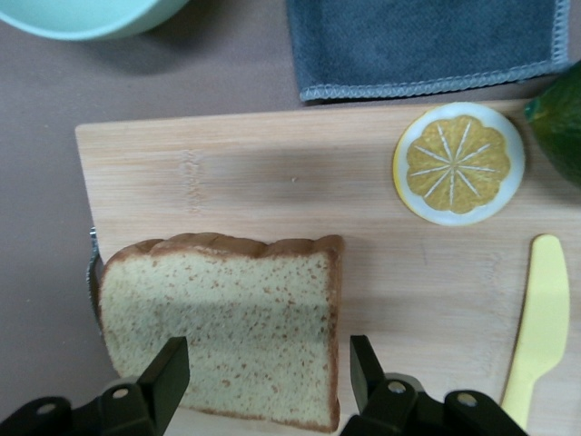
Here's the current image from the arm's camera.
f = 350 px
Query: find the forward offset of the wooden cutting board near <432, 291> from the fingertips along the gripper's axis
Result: around 0.024 meters
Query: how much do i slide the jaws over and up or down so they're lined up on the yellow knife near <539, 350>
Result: 0.140 meters to the right; 0.011 meters down
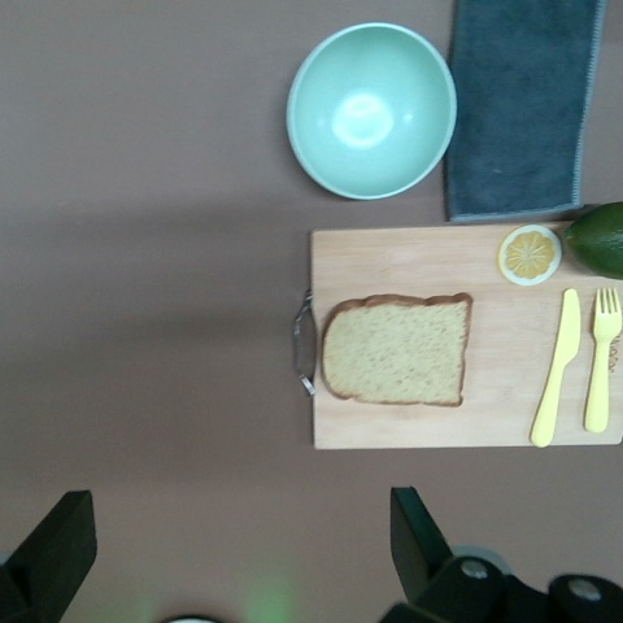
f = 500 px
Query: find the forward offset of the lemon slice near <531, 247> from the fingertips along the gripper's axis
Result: around 0.313 meters
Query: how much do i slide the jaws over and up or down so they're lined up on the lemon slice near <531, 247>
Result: 0.252 meters to the right; 0.086 meters up
